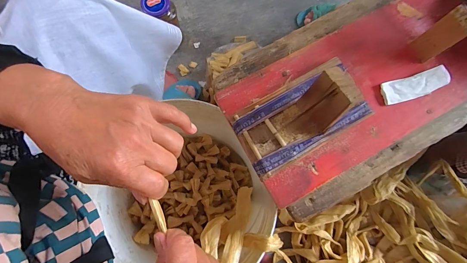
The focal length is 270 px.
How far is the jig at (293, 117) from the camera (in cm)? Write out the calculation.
Edges: (244, 149), (355, 82)
Actual size ≈ 14.3 cm
Size in pixels = sqrt((355 - 244)^2 + (149 - 82)^2) = 130 px
Depth = focal length * actual size / size in pixels = 270 * 14.3 / 130 = 29.7 cm
